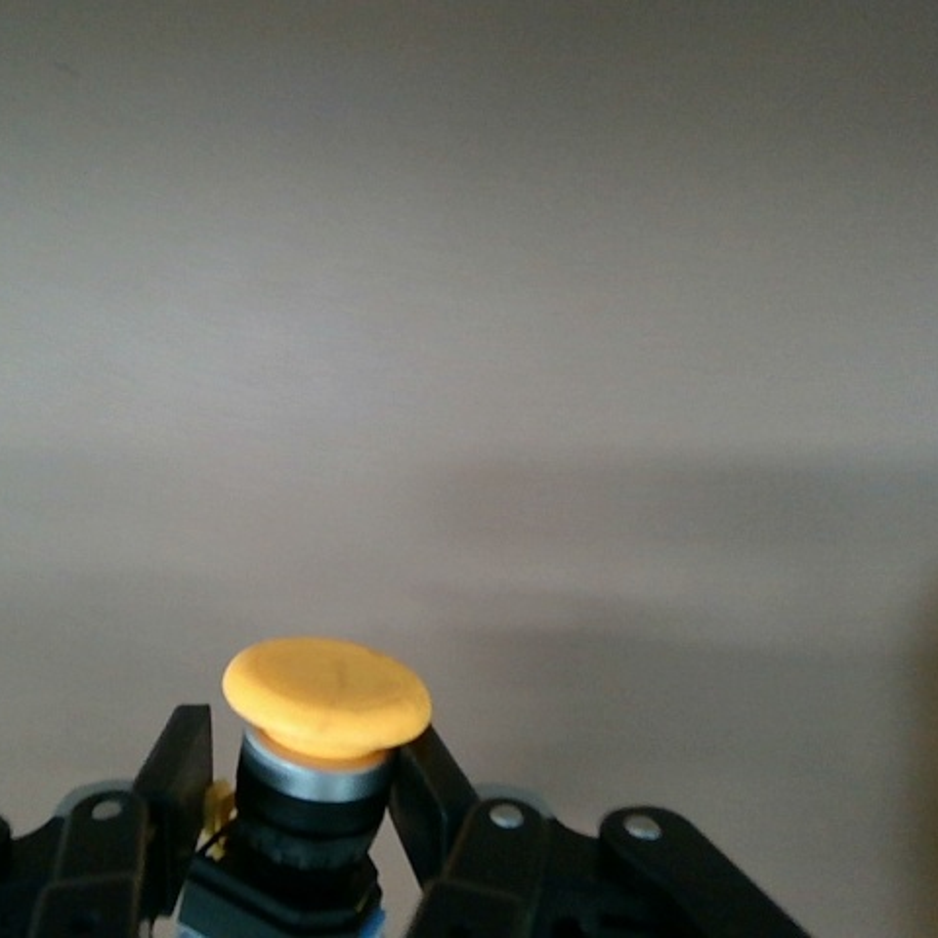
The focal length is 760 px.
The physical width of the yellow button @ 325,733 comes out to 3.6 centimetres.
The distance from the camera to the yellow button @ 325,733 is 12.5 centimetres.
